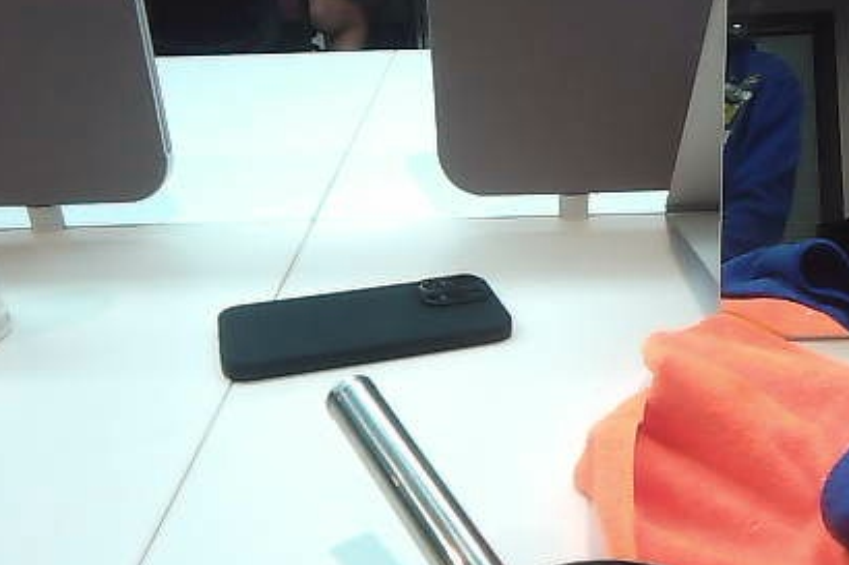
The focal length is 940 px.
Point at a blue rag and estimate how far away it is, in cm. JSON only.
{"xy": [812, 274], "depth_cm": 52.4}
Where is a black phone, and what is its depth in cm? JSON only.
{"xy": [440, 311], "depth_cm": 54.9}
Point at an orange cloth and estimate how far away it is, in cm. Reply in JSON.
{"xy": [703, 474], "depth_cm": 37.8}
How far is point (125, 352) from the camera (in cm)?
53.3
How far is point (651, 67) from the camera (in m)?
0.661
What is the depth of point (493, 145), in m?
0.686
